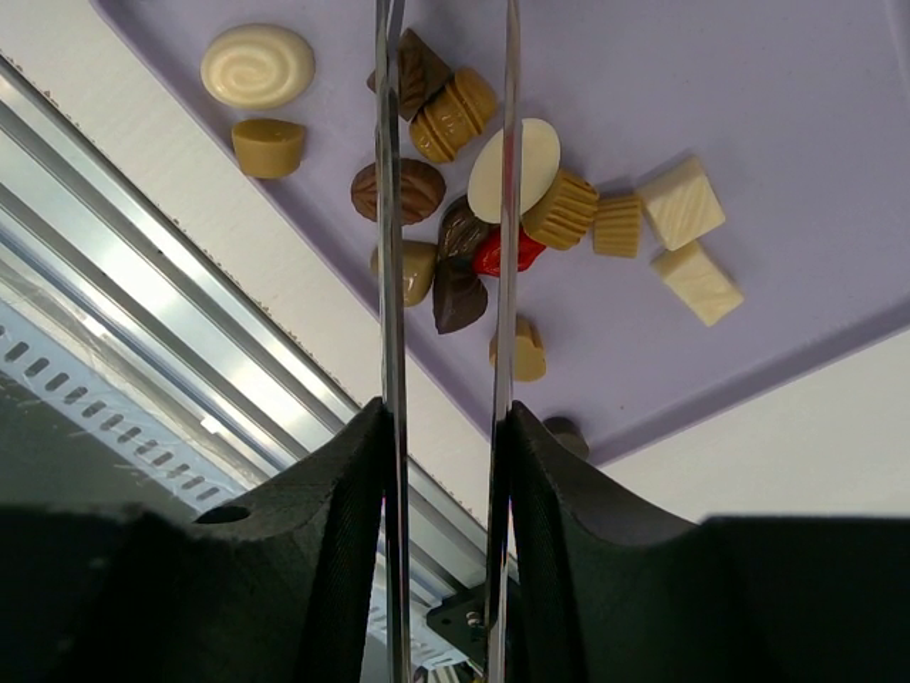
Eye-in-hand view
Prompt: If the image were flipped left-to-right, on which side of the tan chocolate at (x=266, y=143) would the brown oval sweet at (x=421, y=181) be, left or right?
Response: left

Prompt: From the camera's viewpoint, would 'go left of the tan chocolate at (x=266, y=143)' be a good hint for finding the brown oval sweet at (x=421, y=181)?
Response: no

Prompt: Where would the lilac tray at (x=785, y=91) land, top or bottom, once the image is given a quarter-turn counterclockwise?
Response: top

